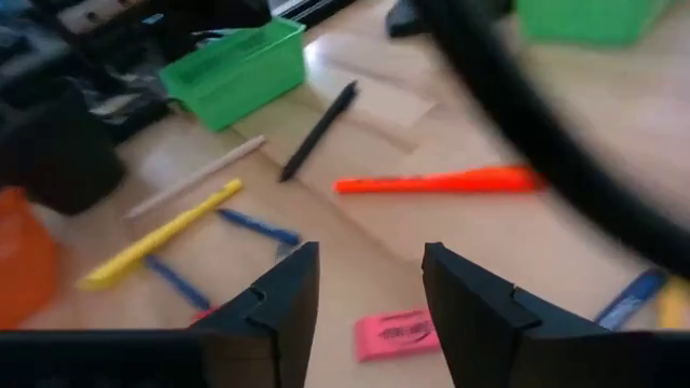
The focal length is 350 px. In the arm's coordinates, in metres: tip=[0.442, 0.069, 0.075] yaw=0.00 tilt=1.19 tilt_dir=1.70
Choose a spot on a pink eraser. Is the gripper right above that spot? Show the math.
Pink eraser: pixel (394, 334)
Spot straight below the gripper: (420, 359)
Error right in the picture ≈ -0.010 m
Error up in the picture ≈ 0.011 m
Picture right, in the arm's axes = (cos(yaw), sin(yaw)) = (cos(0.00), sin(0.00)) = (1.000, 0.000)
Picture up, in the arm's axes = (-sin(yaw), cos(yaw)) = (0.000, 1.000)
Move = error right * picture right + error up * picture up = -0.010 * (1.000, 0.000) + 0.011 * (0.000, 1.000) = (-0.010, 0.011) m
Target = tip + move = (0.442, 0.069) + (-0.010, 0.011) = (0.432, 0.080) m
Distance to move = sqrt((-0.010)^2 + 0.011^2) = 0.015 m
Lined up (within 0.02 m)? 0.015 < 0.02, so yes
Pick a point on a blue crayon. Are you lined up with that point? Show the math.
Blue crayon: pixel (286, 236)
Spot straight below the gripper: (420, 359)
Error right in the picture ≈ -0.076 m
Error up in the picture ≈ 0.087 m
Picture right, in the arm's axes = (cos(yaw), sin(yaw)) = (cos(0.00), sin(0.00)) = (1.000, 0.000)
Picture up, in the arm's axes = (-sin(yaw), cos(yaw)) = (0.000, 1.000)
Move = error right * picture right + error up * picture up = -0.076 * (1.000, 0.000) + 0.087 * (0.000, 1.000) = (-0.076, 0.087) m
Target = tip + move = (0.442, 0.069) + (-0.076, 0.087) = (0.366, 0.156) m
Distance to move = sqrt((-0.076)^2 + 0.087^2) = 0.116 m
Lined up (within 0.02 m)? 0.116 >= 0.02, so no
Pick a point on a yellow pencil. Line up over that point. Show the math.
Yellow pencil: pixel (104, 276)
Spot straight below the gripper: (420, 359)
Error right in the picture ≈ -0.220 m
Error up in the picture ≈ 0.078 m
Picture right, in the arm's axes = (cos(yaw), sin(yaw)) = (cos(0.00), sin(0.00)) = (1.000, 0.000)
Picture up, in the arm's axes = (-sin(yaw), cos(yaw)) = (0.000, 1.000)
Move = error right * picture right + error up * picture up = -0.220 * (1.000, 0.000) + 0.078 * (0.000, 1.000) = (-0.220, 0.078) m
Target = tip + move = (0.442, 0.069) + (-0.220, 0.078) = (0.222, 0.147) m
Distance to move = sqrt((-0.220)^2 + 0.078^2) = 0.233 m
Lined up before moving (within 0.02 m)? 0.233 >= 0.02, so no
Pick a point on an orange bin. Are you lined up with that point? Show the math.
Orange bin: pixel (27, 244)
Spot straight below the gripper: (420, 359)
Error right in the picture ≈ -0.276 m
Error up in the picture ≈ 0.099 m
Picture right, in the arm's axes = (cos(yaw), sin(yaw)) = (cos(0.00), sin(0.00)) = (1.000, 0.000)
Picture up, in the arm's axes = (-sin(yaw), cos(yaw)) = (0.000, 1.000)
Move = error right * picture right + error up * picture up = -0.276 * (1.000, 0.000) + 0.099 * (0.000, 1.000) = (-0.276, 0.099) m
Target = tip + move = (0.442, 0.069) + (-0.276, 0.099) = (0.166, 0.168) m
Distance to move = sqrt((-0.276)^2 + 0.099^2) = 0.293 m
Lined up (within 0.02 m)? 0.293 >= 0.02, so no
